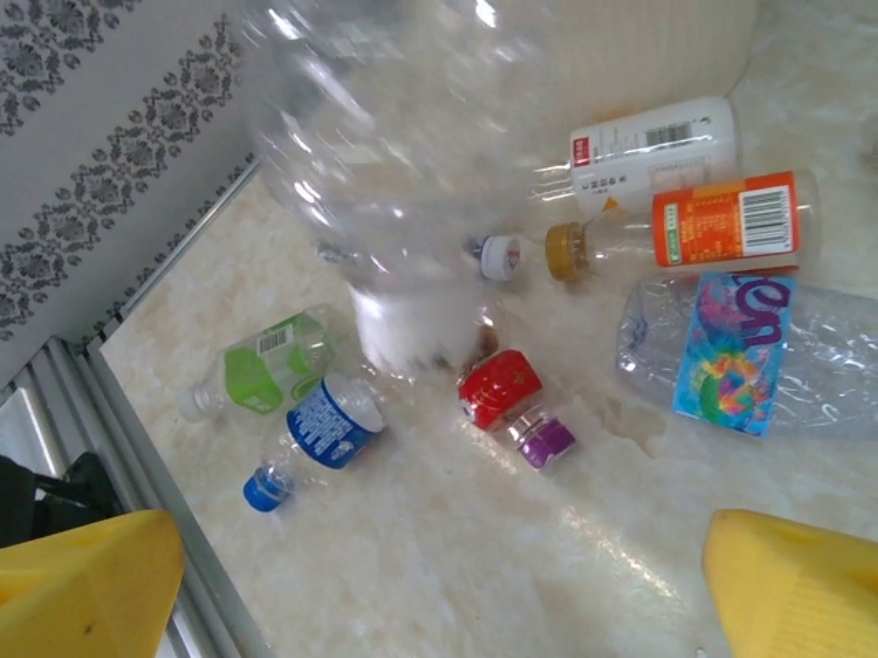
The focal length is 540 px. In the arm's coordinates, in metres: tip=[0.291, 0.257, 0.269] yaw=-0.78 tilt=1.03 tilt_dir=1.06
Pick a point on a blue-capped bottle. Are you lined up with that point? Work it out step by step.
Blue-capped bottle: at (312, 442)
Spot straight below the gripper: (631, 608)
Offset right in the picture ≈ -0.185 m
Offset up in the picture ≈ 0.106 m
Picture right, in the arm's axes = (cos(yaw), sin(yaw)) = (cos(-0.78), sin(-0.78)) = (0.711, -0.703)
Picture up, in the arm's axes = (-sin(yaw), cos(yaw)) = (0.703, 0.711)
Move = offset right * picture right + offset up * picture up = -0.185 * (0.711, -0.703) + 0.106 * (0.703, 0.711) = (-0.057, 0.205) m
Goal = tip + move = (0.291, 0.257) + (-0.057, 0.205) = (0.234, 0.462) m
Length of the move = sqrt((-0.057)^2 + 0.205^2) = 0.213 m
Lined up (within 0.02 m)? 0.213 >= 0.02, so no
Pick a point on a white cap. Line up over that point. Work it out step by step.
White cap: at (501, 252)
Spot straight below the gripper: (631, 608)
Offset right in the picture ≈ -0.044 m
Offset up in the picture ≈ 0.228 m
Picture right, in the arm's axes = (cos(yaw), sin(yaw)) = (cos(-0.78), sin(-0.78)) = (0.711, -0.703)
Picture up, in the arm's axes = (-sin(yaw), cos(yaw)) = (0.703, 0.711)
Move = offset right * picture right + offset up * picture up = -0.044 * (0.711, -0.703) + 0.228 * (0.703, 0.711) = (0.129, 0.193) m
Goal = tip + move = (0.291, 0.257) + (0.129, 0.193) = (0.420, 0.450) m
Length of the move = sqrt(0.129^2 + 0.193^2) = 0.232 m
Lined up already (within 0.02 m)? 0.232 >= 0.02, so no
